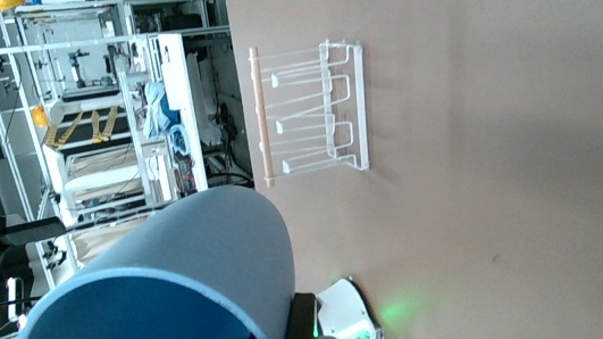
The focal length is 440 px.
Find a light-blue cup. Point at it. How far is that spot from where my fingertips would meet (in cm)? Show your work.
Where the fingertips would meet: pixel (288, 316), depth ≈ 16.4 cm
Light-blue cup: pixel (199, 280), depth ≈ 11.5 cm
Ahead = object depth - fingertip depth = 11.5 - 16.4 = -4.9 cm
Right of the fingertips ≈ -2.0 cm
Down from the fingertips ≈ -2.7 cm
Distance = √(ahead² + right² + down²) = √((-4.9)² + (-2.0)² + (-2.7)²) = 5.9 cm
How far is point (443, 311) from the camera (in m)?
0.720
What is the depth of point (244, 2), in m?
1.270
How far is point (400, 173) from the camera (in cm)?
74.7
